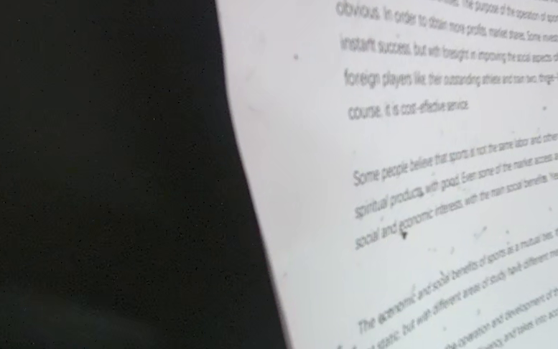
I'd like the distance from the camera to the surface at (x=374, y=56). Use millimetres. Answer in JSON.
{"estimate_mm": 111}
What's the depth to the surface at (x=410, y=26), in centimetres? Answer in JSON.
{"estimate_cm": 11.9}
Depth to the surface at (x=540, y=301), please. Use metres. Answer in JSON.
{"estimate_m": 0.153}
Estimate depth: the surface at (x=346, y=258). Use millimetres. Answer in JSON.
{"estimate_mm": 106}
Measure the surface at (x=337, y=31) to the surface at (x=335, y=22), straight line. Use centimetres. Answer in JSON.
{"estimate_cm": 0.2}
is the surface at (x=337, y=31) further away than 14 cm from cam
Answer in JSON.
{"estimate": false}
